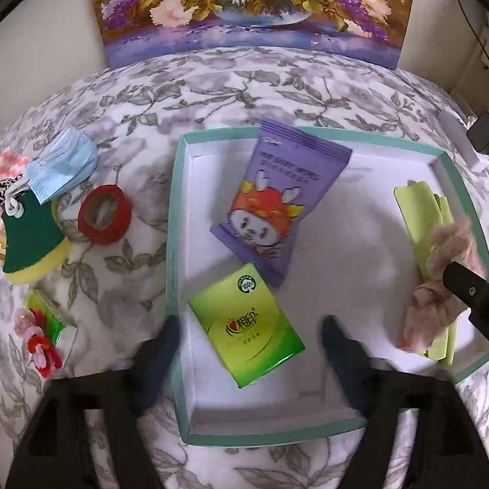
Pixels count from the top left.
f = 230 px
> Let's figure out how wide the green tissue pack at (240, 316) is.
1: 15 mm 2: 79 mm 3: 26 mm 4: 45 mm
4
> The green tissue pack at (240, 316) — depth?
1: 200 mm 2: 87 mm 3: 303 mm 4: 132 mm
4
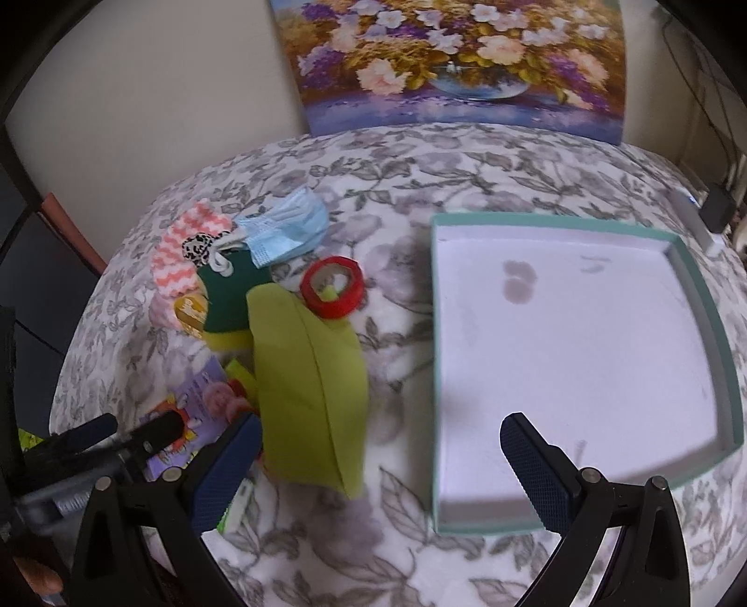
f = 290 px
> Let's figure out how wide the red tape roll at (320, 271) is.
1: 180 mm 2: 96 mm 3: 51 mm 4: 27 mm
3
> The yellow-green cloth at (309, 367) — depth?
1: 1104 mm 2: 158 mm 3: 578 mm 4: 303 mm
2
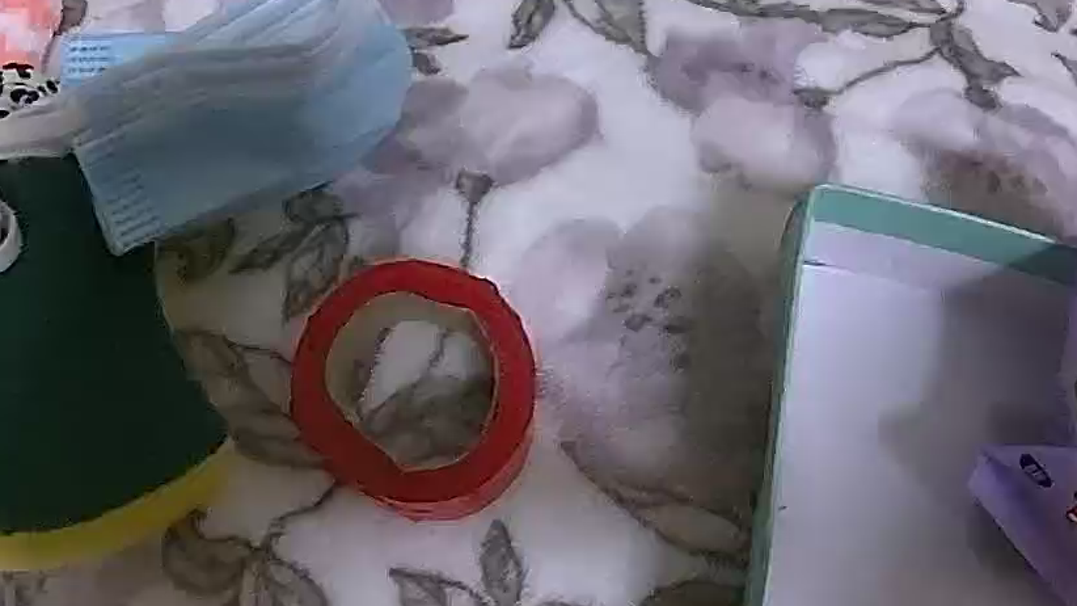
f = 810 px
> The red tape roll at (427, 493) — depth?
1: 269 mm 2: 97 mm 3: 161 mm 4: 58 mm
3
